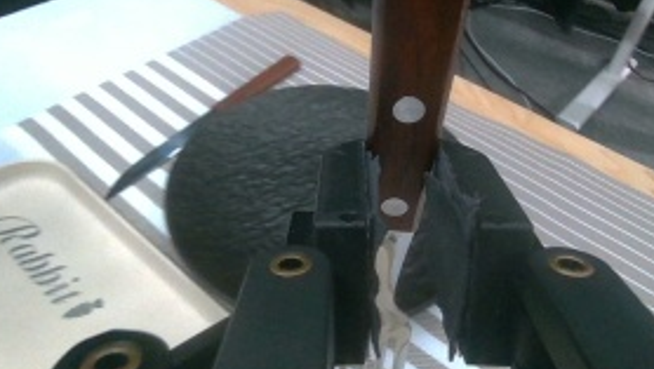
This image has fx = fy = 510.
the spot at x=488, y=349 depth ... 7.8 cm
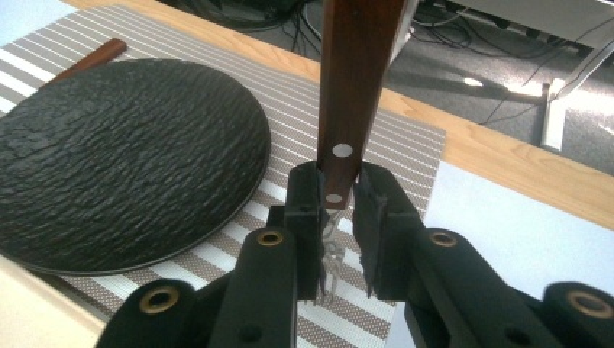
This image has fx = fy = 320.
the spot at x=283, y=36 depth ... 152.1 cm
